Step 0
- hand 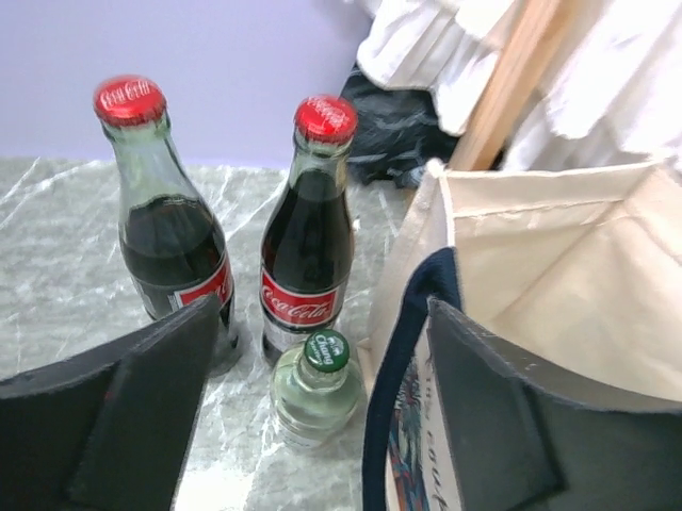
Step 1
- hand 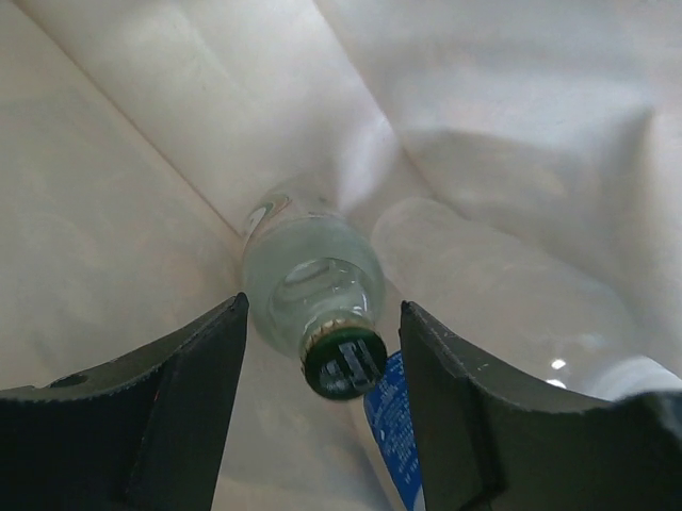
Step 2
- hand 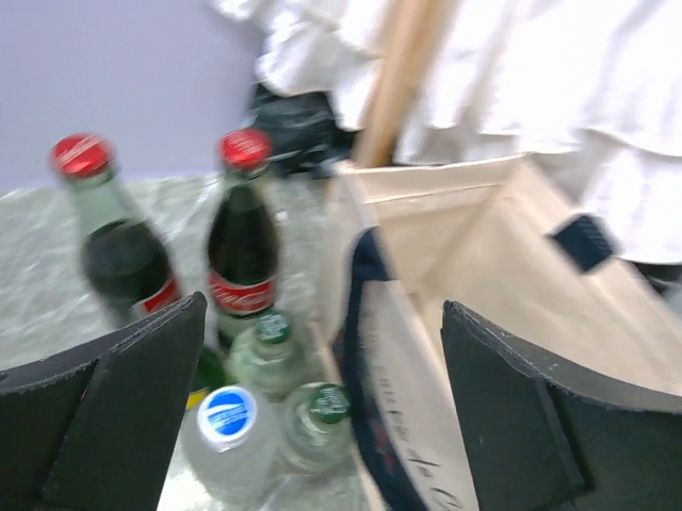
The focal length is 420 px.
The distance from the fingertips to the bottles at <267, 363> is 18.9 cm.
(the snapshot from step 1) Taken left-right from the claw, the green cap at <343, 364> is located 0.7 cm to the right.
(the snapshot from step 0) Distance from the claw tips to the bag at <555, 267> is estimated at 24.6 cm.
